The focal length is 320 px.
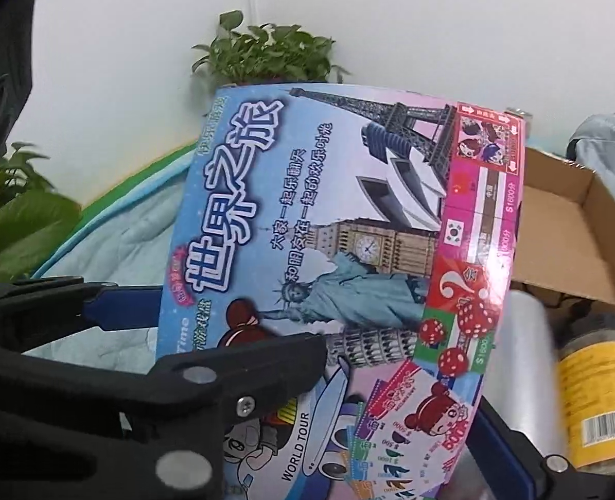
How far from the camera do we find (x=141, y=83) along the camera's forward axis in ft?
2.27

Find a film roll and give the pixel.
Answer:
(526, 358)

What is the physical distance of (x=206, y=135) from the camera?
0.12m

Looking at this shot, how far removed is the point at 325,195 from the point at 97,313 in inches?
4.15

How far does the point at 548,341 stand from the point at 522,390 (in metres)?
0.04

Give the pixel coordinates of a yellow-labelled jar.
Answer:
(603,394)

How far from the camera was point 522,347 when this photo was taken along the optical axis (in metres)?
0.14

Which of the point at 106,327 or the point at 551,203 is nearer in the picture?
the point at 106,327

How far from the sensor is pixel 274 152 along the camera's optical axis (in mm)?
112

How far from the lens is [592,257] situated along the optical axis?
288 millimetres

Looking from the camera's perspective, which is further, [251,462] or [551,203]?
[551,203]

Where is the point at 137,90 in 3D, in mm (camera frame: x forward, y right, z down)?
(694, -472, -455)

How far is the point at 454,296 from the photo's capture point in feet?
0.28

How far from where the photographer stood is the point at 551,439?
0.316 ft

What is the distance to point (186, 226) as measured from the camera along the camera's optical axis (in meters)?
0.12

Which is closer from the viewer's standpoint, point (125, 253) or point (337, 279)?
point (337, 279)

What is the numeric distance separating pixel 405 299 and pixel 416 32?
39.02 inches

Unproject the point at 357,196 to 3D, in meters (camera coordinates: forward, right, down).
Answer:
(0.099, 0.016, -0.017)
